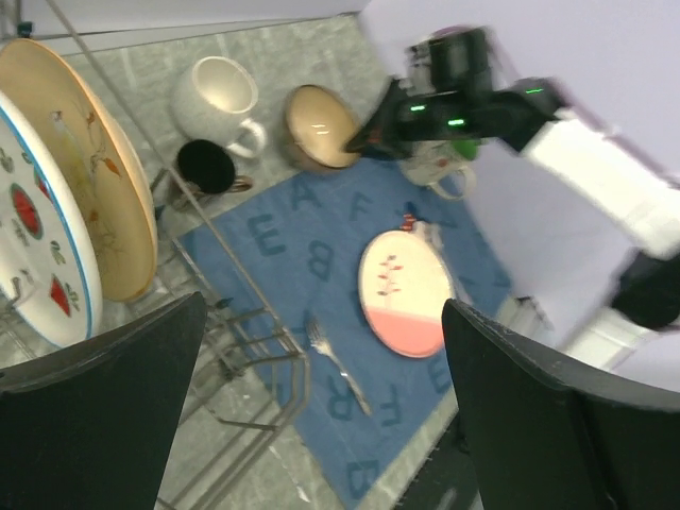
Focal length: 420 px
depth to point (251, 351) (cm): 51.0
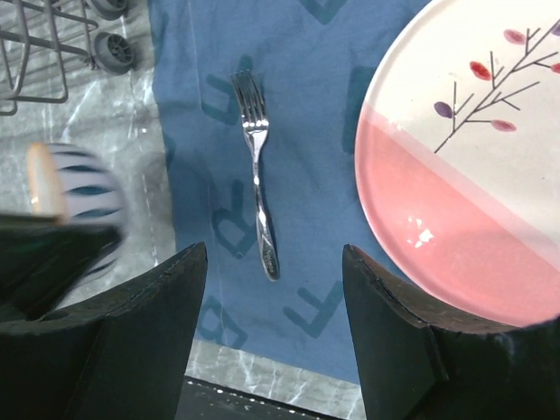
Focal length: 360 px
depth to point (454, 168) (cm): 21.4
